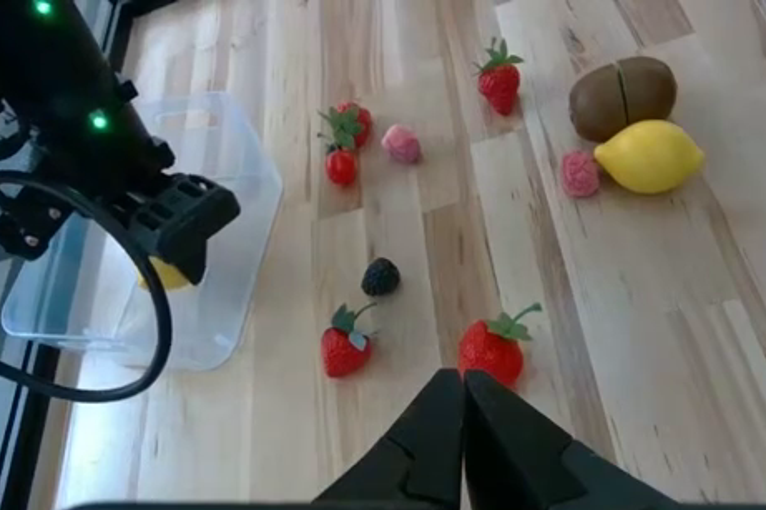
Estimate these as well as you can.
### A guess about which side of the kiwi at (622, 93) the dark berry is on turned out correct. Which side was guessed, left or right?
left

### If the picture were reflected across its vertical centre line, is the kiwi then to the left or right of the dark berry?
left

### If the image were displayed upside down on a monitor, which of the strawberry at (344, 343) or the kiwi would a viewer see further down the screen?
the kiwi

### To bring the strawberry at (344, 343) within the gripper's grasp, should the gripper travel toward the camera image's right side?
no

